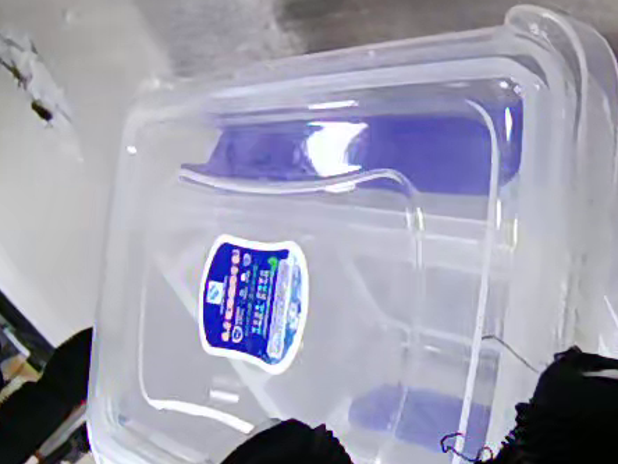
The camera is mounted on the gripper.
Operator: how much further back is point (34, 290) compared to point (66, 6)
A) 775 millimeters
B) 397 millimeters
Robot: B
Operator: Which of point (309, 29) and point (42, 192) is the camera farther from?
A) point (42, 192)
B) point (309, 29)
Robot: A
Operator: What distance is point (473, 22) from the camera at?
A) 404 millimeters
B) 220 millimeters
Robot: B
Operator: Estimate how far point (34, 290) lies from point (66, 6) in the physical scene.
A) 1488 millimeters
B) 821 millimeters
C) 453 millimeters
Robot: C
